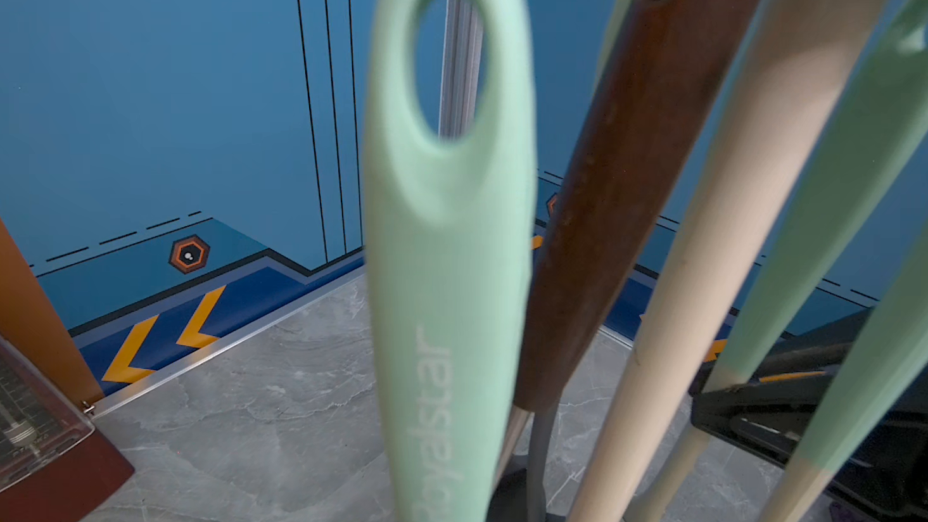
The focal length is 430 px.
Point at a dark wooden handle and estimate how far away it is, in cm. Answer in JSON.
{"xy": [693, 8], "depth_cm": 6.6}
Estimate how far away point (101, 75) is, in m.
0.381
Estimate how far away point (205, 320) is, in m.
0.565
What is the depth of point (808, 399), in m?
0.145
